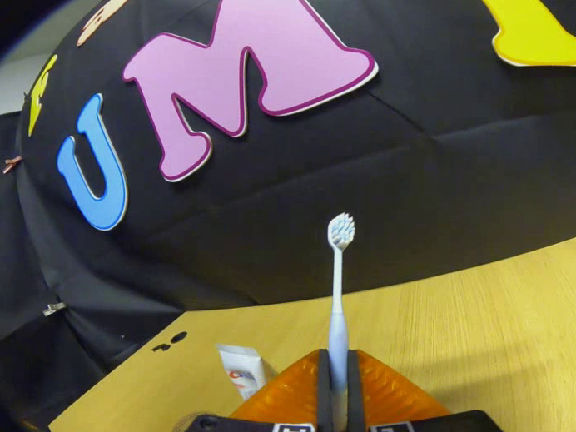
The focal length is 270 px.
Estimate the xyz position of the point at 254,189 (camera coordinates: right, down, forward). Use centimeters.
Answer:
(-4.8, -4.2, 37.1)

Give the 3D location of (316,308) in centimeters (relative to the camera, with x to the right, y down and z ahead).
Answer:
(4.7, 18.3, 44.0)

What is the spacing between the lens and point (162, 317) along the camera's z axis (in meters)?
0.703

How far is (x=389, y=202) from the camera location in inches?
12.57

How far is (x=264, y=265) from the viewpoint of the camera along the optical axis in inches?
18.03

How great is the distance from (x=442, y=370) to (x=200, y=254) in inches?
17.72

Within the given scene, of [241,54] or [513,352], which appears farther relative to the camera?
[241,54]

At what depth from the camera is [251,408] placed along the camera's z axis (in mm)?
77

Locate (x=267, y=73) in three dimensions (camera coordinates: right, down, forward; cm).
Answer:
(-3.2, -19.6, 28.4)

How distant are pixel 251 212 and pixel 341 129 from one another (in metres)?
0.188

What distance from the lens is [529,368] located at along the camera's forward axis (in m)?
0.120

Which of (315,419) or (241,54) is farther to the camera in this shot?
(241,54)

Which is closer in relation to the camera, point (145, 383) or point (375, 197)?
point (375, 197)

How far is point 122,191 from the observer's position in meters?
0.464

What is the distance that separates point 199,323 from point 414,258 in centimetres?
53.8

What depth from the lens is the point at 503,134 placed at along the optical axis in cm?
22.3

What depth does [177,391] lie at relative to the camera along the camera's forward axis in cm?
33.4

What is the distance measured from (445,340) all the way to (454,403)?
94mm

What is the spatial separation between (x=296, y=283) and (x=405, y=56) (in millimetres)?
426

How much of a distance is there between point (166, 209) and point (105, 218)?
0.767ft

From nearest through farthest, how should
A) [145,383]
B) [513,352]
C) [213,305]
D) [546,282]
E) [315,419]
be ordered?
[315,419], [513,352], [546,282], [145,383], [213,305]

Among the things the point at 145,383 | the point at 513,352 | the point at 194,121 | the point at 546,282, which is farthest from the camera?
the point at 145,383

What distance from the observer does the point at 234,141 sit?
0.343 metres
